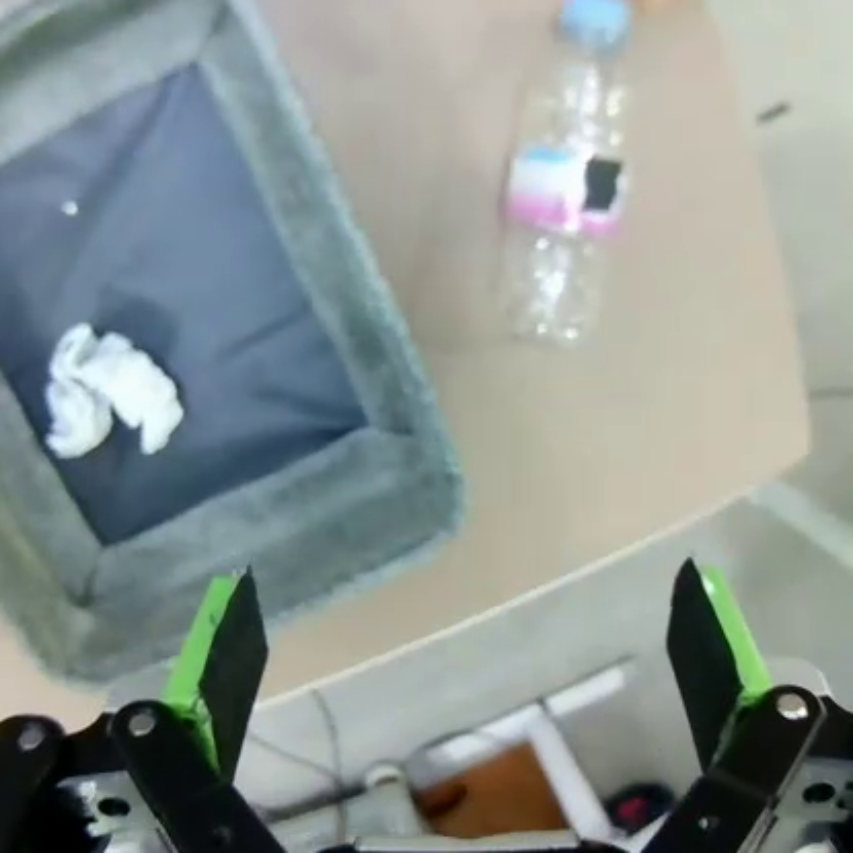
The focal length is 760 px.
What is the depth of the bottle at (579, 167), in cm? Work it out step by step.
True size ≈ 5.4 cm
Edges: (514, 156), (628, 177)
Size in pixels = sqrt((628 - 514)^2 + (177 - 156)^2) = 116 px
Depth = focal length * true size / size in pixels = 760 * 5.4 / 116 = 35.4 cm
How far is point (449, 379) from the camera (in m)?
0.398
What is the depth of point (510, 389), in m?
0.406
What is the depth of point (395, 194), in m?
0.368
